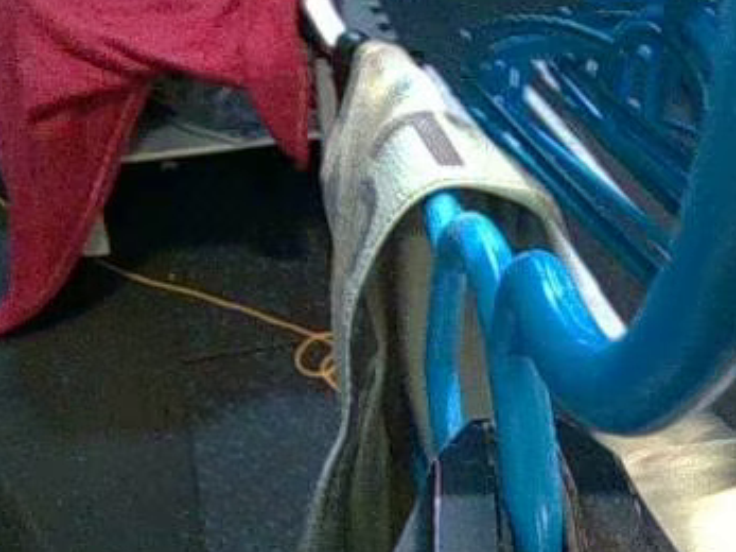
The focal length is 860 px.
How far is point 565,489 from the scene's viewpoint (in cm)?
7.9

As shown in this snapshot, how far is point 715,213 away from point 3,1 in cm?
135.7

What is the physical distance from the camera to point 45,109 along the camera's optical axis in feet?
3.909

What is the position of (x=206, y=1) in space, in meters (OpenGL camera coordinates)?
(-0.220, 0.378, -1.243)

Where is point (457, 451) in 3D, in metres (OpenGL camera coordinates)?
(0.009, -0.018, -0.086)

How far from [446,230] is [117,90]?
3.807 feet

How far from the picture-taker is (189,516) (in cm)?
108.1

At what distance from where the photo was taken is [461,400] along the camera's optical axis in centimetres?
13.6

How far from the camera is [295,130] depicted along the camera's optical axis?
1.267 metres

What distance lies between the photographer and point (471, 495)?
0.263 feet

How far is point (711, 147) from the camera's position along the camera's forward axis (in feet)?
0.193

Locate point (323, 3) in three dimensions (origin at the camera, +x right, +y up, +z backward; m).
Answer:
(-0.059, 0.374, -1.225)

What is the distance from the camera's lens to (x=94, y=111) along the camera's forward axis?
1.206 metres

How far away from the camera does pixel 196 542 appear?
1.047m

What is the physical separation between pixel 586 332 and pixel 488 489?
0.022 m

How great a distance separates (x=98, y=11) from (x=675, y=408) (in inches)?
49.79

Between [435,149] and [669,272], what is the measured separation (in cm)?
10.0
